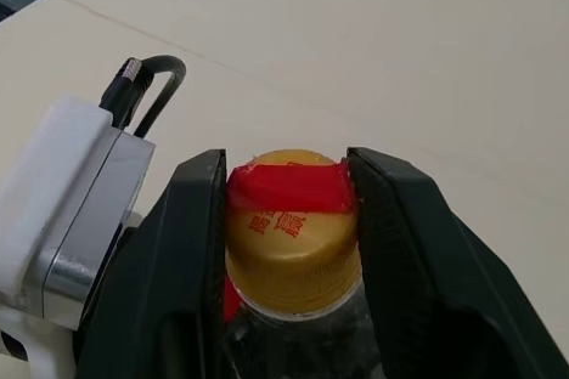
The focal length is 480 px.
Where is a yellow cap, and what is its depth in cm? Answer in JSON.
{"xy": [291, 261], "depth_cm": 8.7}
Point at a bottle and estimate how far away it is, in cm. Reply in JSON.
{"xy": [324, 334], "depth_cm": 10.6}
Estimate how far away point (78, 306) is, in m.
0.103
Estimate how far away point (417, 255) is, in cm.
6.4
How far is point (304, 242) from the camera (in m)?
0.088
